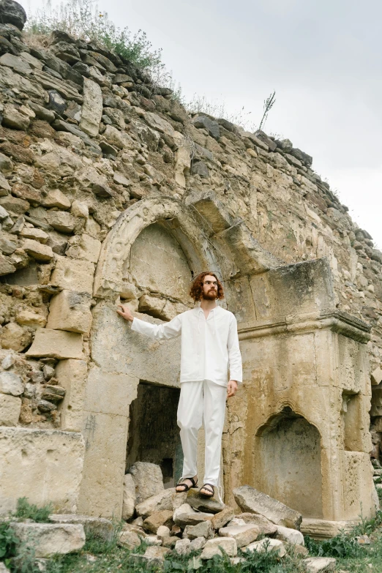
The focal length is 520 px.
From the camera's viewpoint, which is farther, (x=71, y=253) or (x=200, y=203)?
(x=200, y=203)

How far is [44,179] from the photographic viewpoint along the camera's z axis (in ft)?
12.9

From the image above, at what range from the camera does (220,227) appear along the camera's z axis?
17.4ft

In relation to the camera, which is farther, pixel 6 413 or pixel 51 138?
pixel 51 138

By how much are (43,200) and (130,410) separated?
3488 mm

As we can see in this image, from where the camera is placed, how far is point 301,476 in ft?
16.1

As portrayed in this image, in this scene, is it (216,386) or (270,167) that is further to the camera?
(270,167)

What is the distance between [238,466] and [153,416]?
1.92 metres

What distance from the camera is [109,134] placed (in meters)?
4.68

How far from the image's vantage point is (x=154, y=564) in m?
2.76

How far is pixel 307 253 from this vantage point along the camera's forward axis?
23.0 feet

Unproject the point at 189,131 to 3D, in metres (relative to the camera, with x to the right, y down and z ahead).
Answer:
(-0.01, -1.78, 5.90)

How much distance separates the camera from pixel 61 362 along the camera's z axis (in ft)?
11.8

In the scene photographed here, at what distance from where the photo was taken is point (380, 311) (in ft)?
27.0

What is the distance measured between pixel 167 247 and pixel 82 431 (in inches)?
86.3

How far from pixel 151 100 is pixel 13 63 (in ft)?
5.66

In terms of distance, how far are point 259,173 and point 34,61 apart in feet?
10.8

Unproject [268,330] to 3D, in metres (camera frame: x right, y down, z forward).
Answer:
(0.78, 0.44, 5.16)

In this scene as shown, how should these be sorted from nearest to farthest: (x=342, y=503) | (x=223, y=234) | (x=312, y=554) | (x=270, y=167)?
1. (x=312, y=554)
2. (x=342, y=503)
3. (x=223, y=234)
4. (x=270, y=167)

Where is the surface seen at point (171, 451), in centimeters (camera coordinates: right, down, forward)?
(-24, 205, 639)

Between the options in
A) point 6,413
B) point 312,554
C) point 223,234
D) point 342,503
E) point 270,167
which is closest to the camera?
point 6,413

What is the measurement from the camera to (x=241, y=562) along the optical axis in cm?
285

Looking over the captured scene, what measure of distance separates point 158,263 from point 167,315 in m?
0.53
